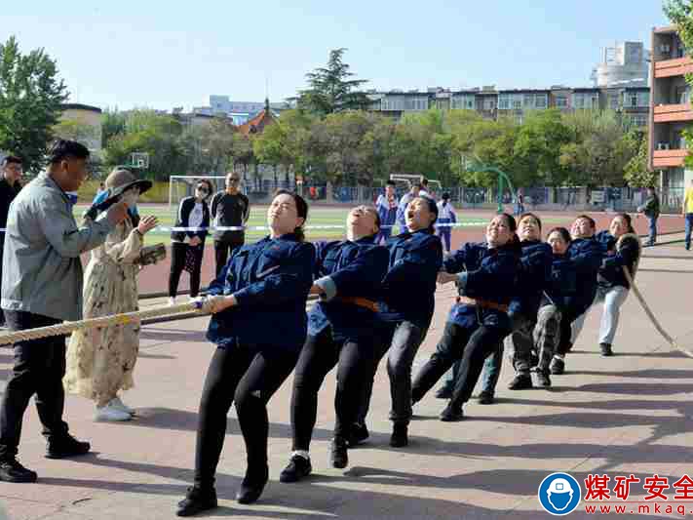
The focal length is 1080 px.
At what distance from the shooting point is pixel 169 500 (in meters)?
5.86

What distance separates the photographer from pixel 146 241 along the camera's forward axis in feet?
106

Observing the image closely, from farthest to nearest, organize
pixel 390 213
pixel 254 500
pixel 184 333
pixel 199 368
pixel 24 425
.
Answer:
pixel 390 213 → pixel 184 333 → pixel 199 368 → pixel 24 425 → pixel 254 500

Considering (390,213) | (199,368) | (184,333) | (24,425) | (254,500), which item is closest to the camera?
(254,500)

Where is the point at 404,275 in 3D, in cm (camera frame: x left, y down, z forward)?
(-39, 11, 730)

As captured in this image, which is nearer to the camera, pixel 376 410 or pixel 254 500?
pixel 254 500

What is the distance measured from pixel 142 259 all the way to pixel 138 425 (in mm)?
1197

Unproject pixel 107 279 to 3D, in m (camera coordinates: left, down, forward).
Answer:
(1.75, 0.14, 7.89)

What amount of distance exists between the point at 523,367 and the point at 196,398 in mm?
2883

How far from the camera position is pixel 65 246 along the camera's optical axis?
6282 mm

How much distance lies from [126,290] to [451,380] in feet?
9.13

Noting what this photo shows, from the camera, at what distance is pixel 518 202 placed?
64.9 m

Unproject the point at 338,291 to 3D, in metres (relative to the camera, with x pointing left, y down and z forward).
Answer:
(0.05, 0.19, 6.63)

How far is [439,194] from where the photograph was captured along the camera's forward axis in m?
71.0

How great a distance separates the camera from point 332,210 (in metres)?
72.2

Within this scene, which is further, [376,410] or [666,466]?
[376,410]

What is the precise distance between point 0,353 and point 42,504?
5.34 meters

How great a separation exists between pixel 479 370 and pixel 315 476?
2.18 m

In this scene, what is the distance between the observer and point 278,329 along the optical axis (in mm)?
5831

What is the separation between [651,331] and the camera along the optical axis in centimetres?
1318

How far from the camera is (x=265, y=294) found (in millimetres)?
5733

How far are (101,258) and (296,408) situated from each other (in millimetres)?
2276
